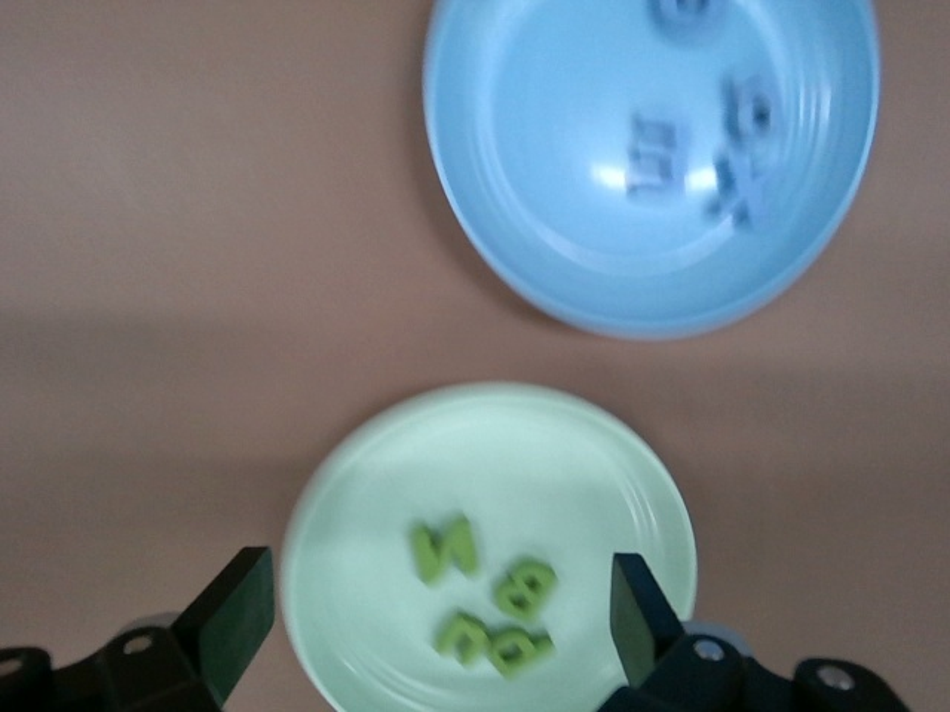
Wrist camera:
### For the TCP to reach the blue plate located at (x=650, y=162), what translation is needed in the TCP frame (meters)? Positive means right and up and forward.
+0.089, +0.145, +0.113

### how far forward along the gripper's pointing direction is the green plate located at (x=552, y=482) relative to the finger tips
Give it in meters.
0.123

### How far should the hand move laterally to line up with the green plate located at (x=552, y=482) (meters)? Use signs: + is right.
+0.047

